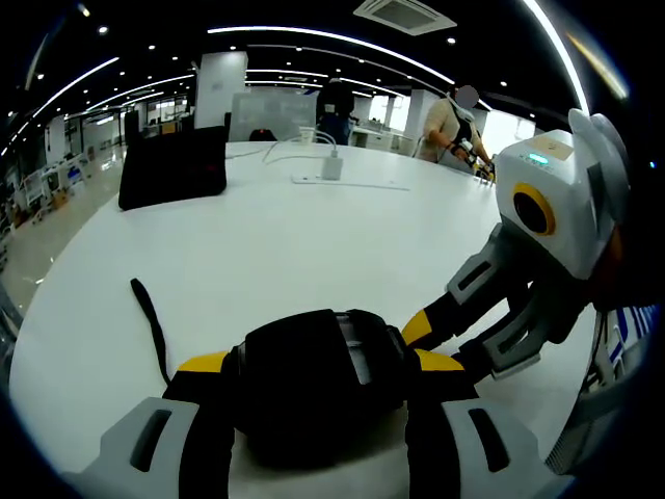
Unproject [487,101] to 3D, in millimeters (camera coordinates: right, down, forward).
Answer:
(3930, -3741, 3313)

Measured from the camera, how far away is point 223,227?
0.277m

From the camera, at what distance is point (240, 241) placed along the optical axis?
0.840ft

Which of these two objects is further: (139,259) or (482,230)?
(482,230)

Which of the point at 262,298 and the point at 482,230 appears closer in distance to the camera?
the point at 262,298

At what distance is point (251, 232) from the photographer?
0.276 meters

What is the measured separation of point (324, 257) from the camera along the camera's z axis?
25.6 centimetres

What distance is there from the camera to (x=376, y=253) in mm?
278

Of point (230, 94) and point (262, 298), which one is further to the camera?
point (230, 94)

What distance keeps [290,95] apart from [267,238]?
3.505 feet

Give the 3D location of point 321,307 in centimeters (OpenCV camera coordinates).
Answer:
(-0.6, 4.8, 19.6)

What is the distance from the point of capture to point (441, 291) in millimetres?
233

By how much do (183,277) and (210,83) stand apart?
505.4cm

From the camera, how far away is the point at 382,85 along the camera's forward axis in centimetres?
491.8

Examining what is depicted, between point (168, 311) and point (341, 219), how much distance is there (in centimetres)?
26.6

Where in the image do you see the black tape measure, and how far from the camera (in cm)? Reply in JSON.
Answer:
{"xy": [313, 390], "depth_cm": 6.4}

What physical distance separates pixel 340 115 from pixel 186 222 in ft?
8.784

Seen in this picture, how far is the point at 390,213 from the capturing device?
38.9 centimetres
